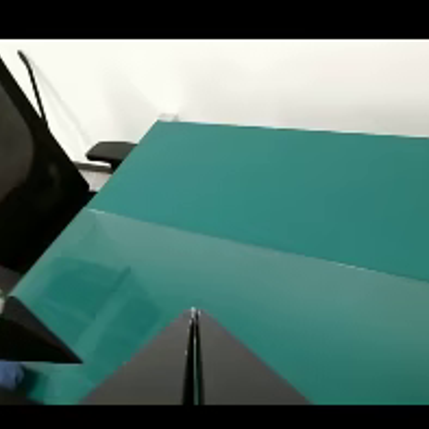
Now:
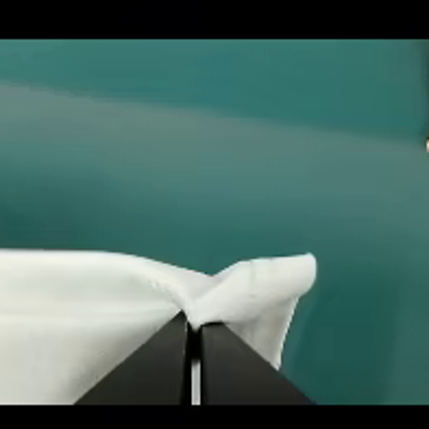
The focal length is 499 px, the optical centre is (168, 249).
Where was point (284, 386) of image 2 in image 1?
on the gripper
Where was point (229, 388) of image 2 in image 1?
on the gripper
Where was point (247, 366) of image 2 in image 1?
on the gripper
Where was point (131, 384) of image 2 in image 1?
on the gripper
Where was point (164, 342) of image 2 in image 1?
on the gripper
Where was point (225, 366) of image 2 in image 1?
on the gripper
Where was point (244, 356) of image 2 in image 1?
on the gripper
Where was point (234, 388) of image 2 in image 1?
on the gripper
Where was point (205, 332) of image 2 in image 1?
on the gripper
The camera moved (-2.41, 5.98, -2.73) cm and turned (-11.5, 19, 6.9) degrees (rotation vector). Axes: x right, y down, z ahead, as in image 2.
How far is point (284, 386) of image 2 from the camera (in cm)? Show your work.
Same point in image 1: it moves with the camera, so can't triangulate
Depth ≈ 10.9 cm
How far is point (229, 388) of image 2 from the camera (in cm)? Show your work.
Same point in image 1: it moves with the camera, so can't triangulate
Depth ≈ 11.0 cm
